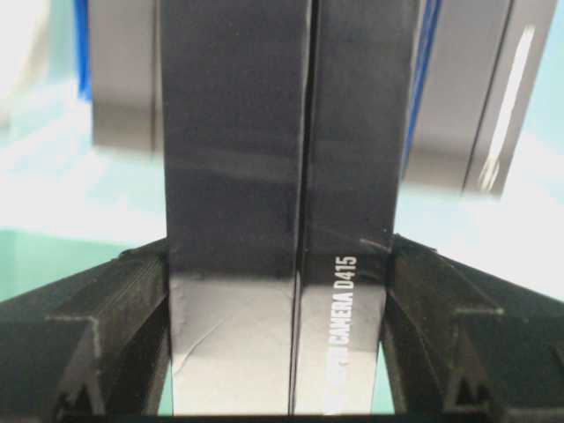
Question: How much more depth does pixel (248, 306) have than pixel (498, 331) (m)? A rough figure will do. Return JSON.
Answer: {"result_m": 0.04}

Question: Depth of the black box @ (277, 175) from the viewer (m)? A rough figure will do. Return JSON.
Answer: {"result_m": 0.12}

Question: Which is nearer to the camera, would you say: pixel (300, 140) or pixel (459, 165)? Return JSON.
Answer: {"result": "pixel (300, 140)"}

Question: How distant is pixel (498, 331) from the black box @ (277, 175) (m)? A rough figure will do. Return JSON.
Answer: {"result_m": 0.05}

